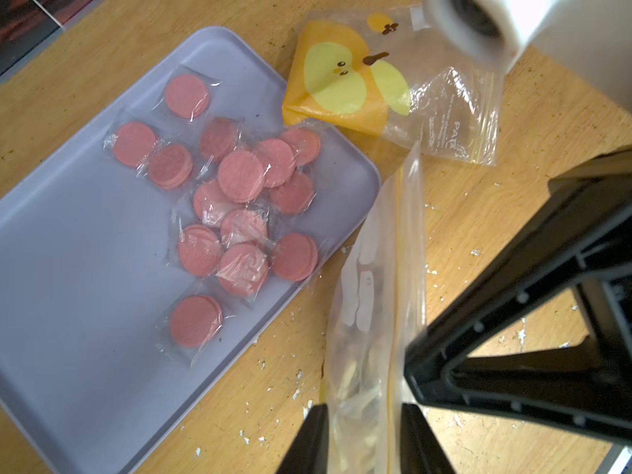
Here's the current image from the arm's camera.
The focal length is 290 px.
Question for the scene: gripper goes 16 in ahead in its facing direction — is the ziploc bag near 381,78 still beyond it?
no

Question for the scene: gripper goes 9 in ahead in its facing direction — is the tray near 58,283 still beyond it?
no

Looking at the image, is the ziploc bag near 381,78 situated on the gripper's left or right?
right

Estimate the left/right move needed to align the gripper with the tray near 58,283. (Unit: inches)
left: 11.2 in

